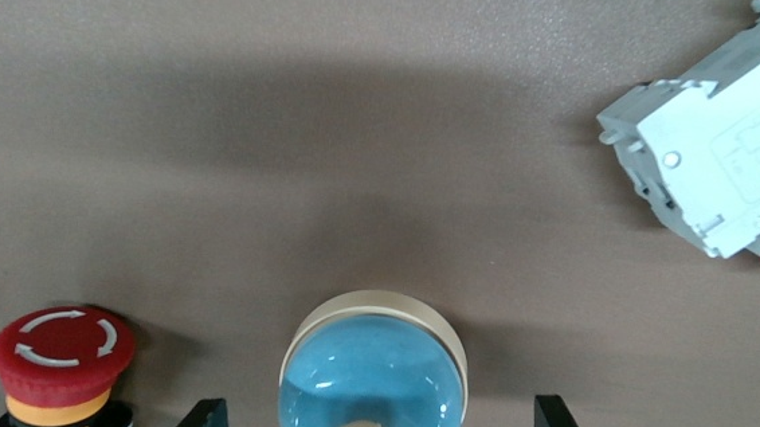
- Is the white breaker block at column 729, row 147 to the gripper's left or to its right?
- right
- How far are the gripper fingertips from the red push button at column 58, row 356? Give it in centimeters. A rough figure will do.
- 10 centimeters
